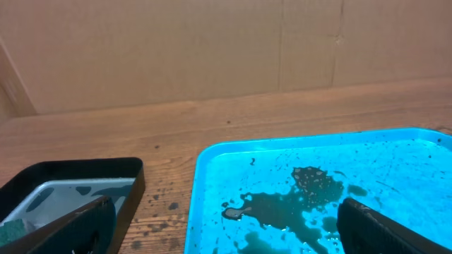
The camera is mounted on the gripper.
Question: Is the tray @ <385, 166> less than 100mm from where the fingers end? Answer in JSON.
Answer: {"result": false}

